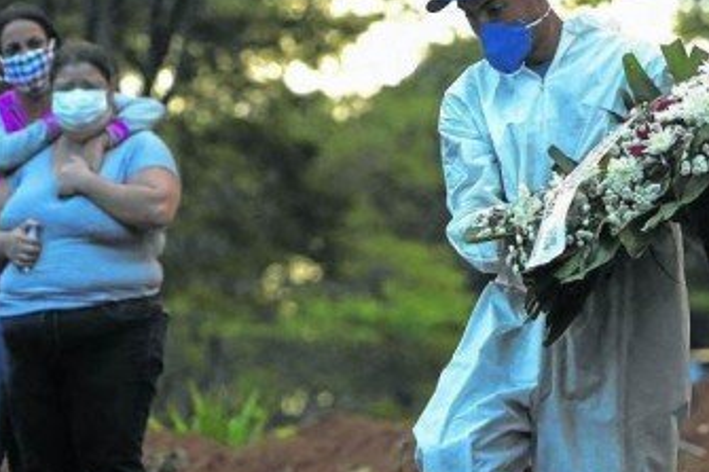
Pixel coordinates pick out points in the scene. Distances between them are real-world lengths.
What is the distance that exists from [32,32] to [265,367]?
2965 centimetres

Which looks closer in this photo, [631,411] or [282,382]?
[631,411]

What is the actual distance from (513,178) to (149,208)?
5.24 feet

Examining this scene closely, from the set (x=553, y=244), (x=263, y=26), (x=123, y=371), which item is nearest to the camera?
(x=553, y=244)

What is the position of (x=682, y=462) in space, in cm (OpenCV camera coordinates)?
(166, 115, 1396)

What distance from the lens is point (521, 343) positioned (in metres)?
7.64

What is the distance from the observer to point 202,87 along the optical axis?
27.4 metres

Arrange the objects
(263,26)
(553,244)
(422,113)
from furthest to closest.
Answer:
(422,113)
(263,26)
(553,244)

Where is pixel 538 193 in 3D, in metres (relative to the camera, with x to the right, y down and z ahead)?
(0.50, -0.12, 7.55)

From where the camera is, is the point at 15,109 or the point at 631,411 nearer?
the point at 631,411

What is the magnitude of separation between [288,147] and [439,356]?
24.4 ft

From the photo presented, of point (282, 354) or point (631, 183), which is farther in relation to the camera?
point (282, 354)

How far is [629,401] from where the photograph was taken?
7.62 metres

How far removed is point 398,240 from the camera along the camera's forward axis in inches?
1359

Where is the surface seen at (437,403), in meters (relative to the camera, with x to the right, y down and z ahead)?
(0.23, 0.47, 7.73)

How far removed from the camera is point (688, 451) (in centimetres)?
1398

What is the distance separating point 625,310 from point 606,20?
87cm

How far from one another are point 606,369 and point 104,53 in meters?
2.48

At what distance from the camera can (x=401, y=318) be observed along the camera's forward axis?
108ft

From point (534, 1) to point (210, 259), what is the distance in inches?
783

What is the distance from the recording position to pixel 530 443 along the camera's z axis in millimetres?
7716

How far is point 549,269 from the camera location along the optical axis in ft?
24.0

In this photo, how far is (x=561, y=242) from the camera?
7186 mm
